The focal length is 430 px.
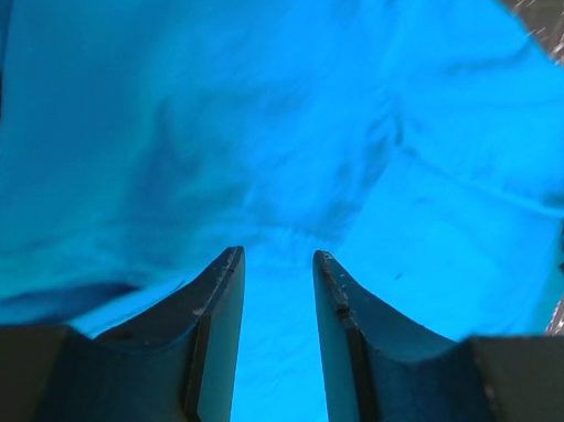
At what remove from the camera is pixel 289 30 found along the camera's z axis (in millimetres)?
172

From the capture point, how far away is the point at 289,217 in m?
0.216

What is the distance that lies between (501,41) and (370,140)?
115mm

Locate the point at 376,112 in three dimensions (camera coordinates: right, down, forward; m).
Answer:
(0.049, -0.051, 0.221)

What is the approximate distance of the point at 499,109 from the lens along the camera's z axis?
28.9cm

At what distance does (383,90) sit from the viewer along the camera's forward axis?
217 millimetres

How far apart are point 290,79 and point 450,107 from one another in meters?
0.122

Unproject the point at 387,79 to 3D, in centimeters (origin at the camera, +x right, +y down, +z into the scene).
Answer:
(5.4, -6.6, 21.6)

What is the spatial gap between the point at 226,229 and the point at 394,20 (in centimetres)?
12.6

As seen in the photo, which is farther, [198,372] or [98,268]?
[98,268]

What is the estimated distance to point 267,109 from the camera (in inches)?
7.23

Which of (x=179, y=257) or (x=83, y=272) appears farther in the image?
(x=179, y=257)

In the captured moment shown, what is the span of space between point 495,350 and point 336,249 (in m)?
0.213

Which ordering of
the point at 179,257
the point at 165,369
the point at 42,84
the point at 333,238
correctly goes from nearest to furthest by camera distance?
1. the point at 165,369
2. the point at 42,84
3. the point at 179,257
4. the point at 333,238

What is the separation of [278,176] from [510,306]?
0.368 meters

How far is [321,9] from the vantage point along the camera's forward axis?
0.177m

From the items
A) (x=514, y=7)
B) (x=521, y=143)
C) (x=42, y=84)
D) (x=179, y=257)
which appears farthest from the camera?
(x=521, y=143)

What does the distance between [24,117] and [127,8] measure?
47 mm

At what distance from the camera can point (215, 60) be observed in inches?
6.31

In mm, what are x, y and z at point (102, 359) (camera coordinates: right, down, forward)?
(-17, 14, 39)

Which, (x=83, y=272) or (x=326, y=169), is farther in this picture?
(x=326, y=169)

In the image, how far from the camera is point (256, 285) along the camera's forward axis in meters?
0.220

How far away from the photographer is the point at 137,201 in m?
0.165
